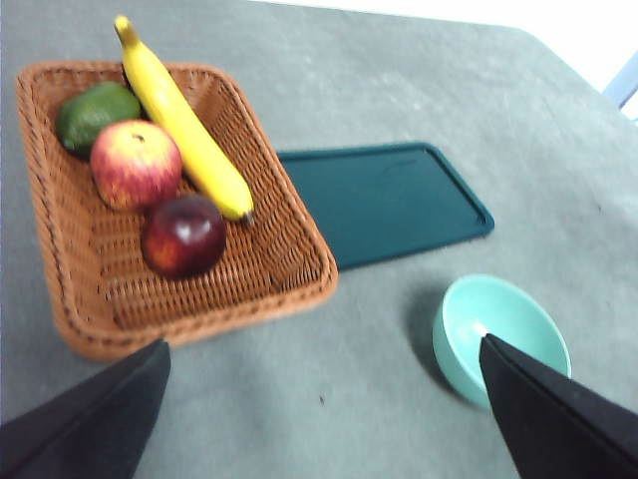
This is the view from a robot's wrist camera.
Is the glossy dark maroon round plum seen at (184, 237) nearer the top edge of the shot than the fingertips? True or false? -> True.
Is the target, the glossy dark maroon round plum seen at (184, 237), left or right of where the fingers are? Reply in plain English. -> My answer: left.
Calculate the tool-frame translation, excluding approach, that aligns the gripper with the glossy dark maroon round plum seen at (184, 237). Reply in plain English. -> Move 10.4 cm left and 4.2 cm down.
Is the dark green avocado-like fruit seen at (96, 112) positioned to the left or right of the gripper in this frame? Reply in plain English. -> Confirmed: left.
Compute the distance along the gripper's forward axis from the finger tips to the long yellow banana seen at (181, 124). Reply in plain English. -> 31.9 cm from the fingertips.
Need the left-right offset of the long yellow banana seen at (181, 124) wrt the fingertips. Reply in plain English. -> Best guess: 13.2 cm left.
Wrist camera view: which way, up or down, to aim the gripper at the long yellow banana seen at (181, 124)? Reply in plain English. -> The gripper should go up.
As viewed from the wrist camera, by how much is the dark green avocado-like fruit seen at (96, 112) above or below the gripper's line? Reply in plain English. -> Target offset 3.8 cm up.
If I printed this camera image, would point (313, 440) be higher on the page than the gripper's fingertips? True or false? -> False.
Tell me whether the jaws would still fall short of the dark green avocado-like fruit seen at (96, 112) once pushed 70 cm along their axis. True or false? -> false
